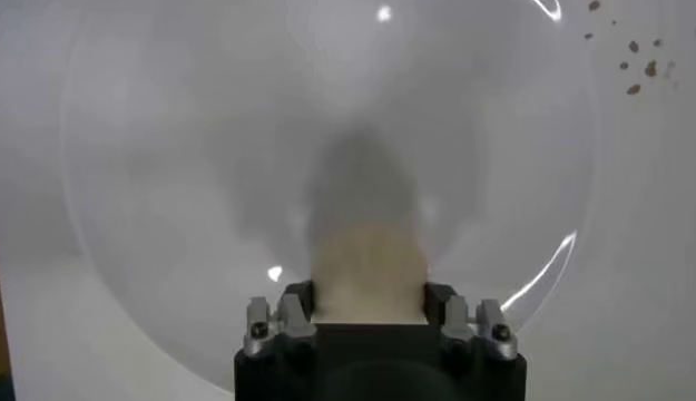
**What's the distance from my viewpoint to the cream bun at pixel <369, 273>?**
8.8 inches

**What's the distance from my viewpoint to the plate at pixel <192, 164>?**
9.0 inches

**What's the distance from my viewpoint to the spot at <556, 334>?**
10.0 inches

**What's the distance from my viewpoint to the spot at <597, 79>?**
9.7 inches

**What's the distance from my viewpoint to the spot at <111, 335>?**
9.2 inches

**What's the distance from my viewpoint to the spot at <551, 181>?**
9.7 inches

